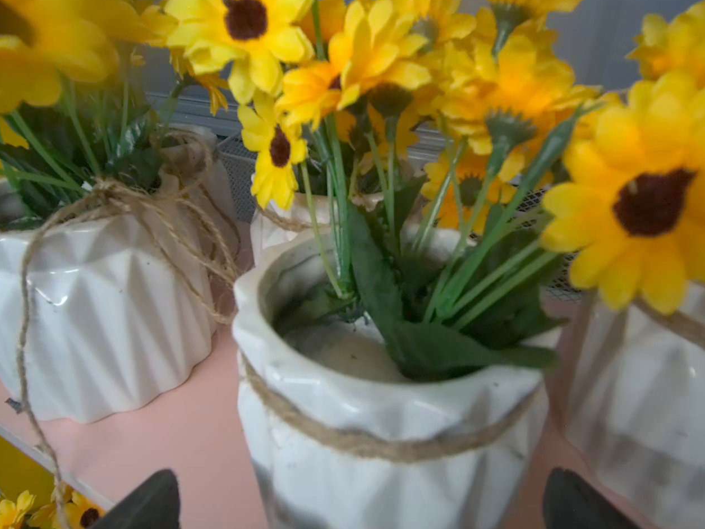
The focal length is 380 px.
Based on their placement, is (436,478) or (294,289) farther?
(294,289)

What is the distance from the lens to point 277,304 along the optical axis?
112 millimetres

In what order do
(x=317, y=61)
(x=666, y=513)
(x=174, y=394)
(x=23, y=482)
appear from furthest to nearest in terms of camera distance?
1. (x=23, y=482)
2. (x=174, y=394)
3. (x=666, y=513)
4. (x=317, y=61)

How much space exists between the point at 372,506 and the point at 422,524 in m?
0.013

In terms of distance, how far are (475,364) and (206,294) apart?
14.2cm

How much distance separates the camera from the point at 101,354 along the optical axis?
0.151m

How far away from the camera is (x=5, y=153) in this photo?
0.455 ft

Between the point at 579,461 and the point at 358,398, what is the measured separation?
13.0 centimetres

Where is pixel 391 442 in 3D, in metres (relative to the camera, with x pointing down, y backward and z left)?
(0.035, -0.077, -0.008)

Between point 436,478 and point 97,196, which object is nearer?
point 436,478

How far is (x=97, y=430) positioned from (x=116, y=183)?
9.9cm

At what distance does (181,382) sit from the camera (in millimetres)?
184

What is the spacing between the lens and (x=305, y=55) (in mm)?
98

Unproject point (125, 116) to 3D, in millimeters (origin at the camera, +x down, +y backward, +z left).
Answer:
(-55, -158, 91)

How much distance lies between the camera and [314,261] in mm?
121

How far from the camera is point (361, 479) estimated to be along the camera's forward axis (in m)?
0.081

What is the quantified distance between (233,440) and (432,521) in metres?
0.103

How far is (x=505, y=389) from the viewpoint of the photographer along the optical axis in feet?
0.253

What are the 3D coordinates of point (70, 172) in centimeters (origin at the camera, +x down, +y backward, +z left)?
(-3.1, -14.6, 10.4)

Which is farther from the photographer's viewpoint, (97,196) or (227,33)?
(97,196)

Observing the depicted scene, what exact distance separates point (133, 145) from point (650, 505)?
23.8 cm

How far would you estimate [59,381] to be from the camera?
5.97 inches

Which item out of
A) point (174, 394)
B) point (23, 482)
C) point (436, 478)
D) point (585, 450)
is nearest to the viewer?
point (436, 478)
